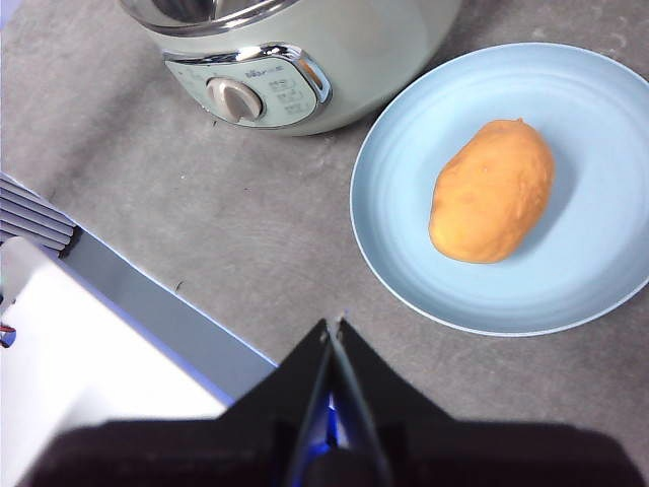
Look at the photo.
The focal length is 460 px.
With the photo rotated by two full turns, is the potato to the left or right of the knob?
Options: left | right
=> right
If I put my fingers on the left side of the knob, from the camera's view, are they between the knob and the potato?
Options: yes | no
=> no
